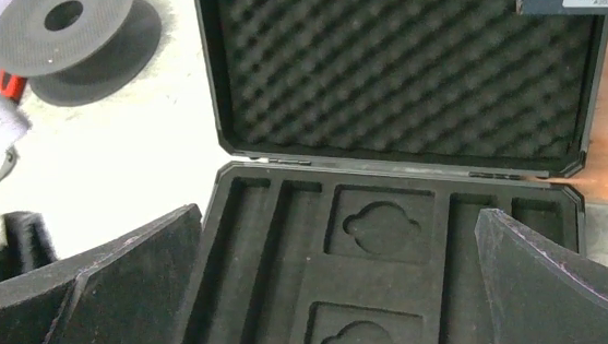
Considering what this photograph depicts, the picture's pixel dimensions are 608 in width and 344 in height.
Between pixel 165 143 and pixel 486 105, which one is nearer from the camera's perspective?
pixel 486 105

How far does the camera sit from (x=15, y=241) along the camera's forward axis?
24.1 cm

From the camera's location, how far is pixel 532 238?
0.351 feet

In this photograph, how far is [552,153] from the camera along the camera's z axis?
0.389 metres

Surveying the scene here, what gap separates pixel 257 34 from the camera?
435 mm

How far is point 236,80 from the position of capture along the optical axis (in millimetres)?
463

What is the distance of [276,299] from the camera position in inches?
16.56

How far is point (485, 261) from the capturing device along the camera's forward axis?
137 mm

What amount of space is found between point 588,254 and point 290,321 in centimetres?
26.8

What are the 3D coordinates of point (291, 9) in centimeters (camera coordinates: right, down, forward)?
(-1.0, -14.2, 41.2)

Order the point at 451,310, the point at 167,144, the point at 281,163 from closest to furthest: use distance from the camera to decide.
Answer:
1. the point at 451,310
2. the point at 281,163
3. the point at 167,144

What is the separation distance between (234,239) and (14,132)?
24.6cm

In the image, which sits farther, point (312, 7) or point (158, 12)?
point (158, 12)

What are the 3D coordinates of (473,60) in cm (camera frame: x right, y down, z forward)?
(14.1, -9.3, 38.0)

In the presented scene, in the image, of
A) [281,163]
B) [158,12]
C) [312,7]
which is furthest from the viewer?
[158,12]

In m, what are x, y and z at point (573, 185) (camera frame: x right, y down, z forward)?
(0.250, 0.012, 0.415)

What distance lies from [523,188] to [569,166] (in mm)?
41

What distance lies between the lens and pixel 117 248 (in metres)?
0.110

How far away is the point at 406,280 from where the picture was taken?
1.239 feet

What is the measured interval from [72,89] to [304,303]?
467 mm

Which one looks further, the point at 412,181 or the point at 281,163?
the point at 281,163

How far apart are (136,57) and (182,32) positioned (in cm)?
7.0

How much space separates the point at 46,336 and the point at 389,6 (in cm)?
36.0
